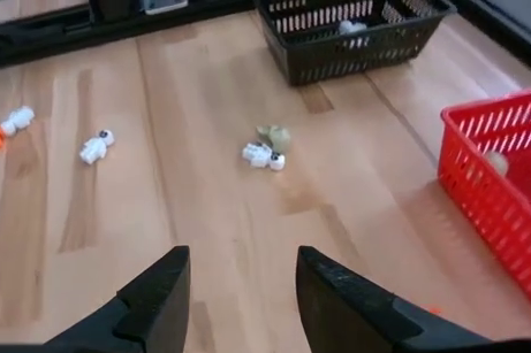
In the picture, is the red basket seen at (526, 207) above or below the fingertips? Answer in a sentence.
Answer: In the picture, the red basket seen at (526, 207) is above the fingertips.
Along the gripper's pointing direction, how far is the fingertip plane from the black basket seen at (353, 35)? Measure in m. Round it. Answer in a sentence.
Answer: The fingertips would come level with the black basket seen at (353, 35) after a forward move of 0.26 m.
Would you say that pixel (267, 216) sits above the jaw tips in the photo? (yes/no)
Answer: Yes.
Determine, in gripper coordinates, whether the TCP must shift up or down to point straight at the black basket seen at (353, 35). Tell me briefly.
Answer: You'd move up.
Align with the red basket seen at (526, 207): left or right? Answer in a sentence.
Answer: The red basket seen at (526, 207) lies to the gripper's right.
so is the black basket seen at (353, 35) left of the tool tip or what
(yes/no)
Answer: no
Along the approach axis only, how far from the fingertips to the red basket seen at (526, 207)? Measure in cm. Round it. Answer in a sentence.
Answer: The forward distance from the fingertips along the approach axis to the red basket seen at (526, 207) is 9 cm.
